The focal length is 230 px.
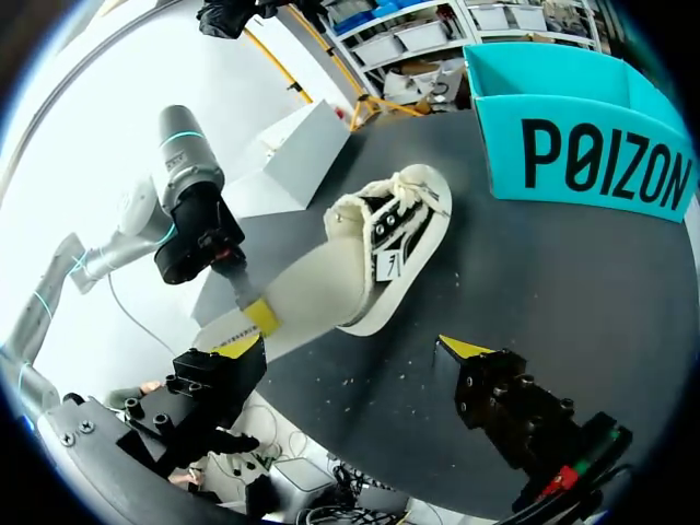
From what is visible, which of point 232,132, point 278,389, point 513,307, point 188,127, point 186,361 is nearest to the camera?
point 186,361

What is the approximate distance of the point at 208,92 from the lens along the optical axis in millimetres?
1112

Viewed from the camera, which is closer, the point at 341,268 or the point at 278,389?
the point at 341,268

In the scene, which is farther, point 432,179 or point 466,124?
point 466,124

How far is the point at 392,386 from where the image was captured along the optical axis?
234 mm

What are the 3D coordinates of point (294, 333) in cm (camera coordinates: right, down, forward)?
(-6.0, 7.8, 23.4)

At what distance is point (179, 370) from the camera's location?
6.0 cm

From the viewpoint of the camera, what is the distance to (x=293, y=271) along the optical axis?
23.5 centimetres

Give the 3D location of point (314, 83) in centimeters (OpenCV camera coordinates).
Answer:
(-36.0, -172.2, 175.7)

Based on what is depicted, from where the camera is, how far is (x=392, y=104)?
1.731 metres

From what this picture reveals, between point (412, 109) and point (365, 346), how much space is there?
2201mm

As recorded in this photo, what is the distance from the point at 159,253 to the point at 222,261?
84 mm

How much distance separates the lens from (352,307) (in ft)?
0.825

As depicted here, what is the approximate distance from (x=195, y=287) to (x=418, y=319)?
4.411 ft

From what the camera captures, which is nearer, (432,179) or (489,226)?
(489,226)

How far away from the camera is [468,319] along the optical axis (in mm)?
225

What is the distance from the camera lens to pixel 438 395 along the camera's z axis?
0.202m

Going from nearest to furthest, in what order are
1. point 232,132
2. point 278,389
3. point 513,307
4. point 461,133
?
1. point 513,307
2. point 278,389
3. point 461,133
4. point 232,132

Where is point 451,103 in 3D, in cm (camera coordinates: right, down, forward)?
(67.8, -106.7, 120.2)

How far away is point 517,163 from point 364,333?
279 millimetres

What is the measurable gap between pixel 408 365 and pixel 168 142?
0.407 m

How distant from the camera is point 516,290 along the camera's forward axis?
0.207 m

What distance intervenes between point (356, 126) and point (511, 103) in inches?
86.11
